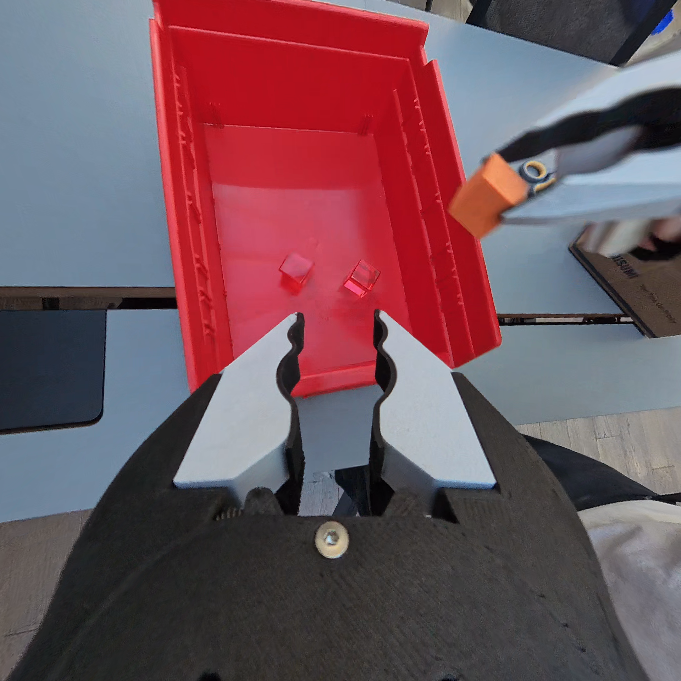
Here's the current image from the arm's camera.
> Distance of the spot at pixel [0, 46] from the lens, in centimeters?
Its depth is about 25.3 cm.
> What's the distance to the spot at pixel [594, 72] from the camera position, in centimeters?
It's about 62.6 cm away.
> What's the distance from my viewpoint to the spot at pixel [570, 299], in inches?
Roughly 20.1 in from the viewpoint.
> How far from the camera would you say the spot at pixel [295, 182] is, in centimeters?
Approximately 30.1 cm.
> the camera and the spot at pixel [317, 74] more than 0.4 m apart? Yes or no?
No
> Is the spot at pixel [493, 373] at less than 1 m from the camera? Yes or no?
Yes
